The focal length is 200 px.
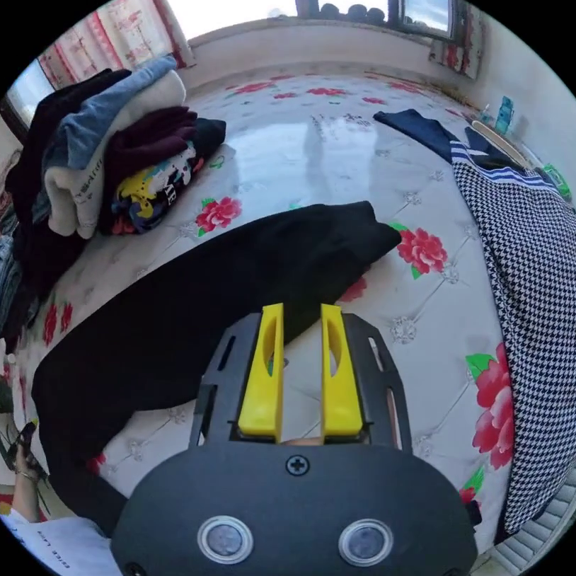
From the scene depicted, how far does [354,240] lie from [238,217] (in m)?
0.17

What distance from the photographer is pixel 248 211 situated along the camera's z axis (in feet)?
0.94

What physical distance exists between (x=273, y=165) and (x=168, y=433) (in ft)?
1.44

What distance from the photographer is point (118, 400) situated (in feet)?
0.58

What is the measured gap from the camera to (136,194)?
0.23 meters

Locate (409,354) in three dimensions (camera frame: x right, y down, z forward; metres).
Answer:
(0.130, 0.068, 0.180)

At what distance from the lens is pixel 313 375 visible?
7.34 inches

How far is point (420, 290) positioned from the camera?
206mm

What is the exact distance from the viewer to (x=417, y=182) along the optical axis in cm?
28.0

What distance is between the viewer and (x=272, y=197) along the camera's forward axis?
291mm

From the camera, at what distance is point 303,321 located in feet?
0.67

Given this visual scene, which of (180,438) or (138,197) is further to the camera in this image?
(138,197)

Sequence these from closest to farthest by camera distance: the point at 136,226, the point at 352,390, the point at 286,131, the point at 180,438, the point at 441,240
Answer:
the point at 352,390, the point at 180,438, the point at 441,240, the point at 136,226, the point at 286,131

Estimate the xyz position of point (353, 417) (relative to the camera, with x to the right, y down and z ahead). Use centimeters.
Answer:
(2.3, 4.4, 5.7)

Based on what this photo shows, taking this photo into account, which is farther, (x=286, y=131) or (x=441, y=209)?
(x=286, y=131)

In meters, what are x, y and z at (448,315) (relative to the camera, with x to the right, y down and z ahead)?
(0.190, 0.028, 0.189)

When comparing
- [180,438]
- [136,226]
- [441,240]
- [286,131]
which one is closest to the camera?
[180,438]

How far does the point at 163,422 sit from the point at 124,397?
2.64 inches

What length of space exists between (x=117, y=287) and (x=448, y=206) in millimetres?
582

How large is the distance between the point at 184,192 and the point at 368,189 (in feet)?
1.08

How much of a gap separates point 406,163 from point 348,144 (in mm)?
119

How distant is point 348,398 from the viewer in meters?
0.06

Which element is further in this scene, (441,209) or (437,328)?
(441,209)
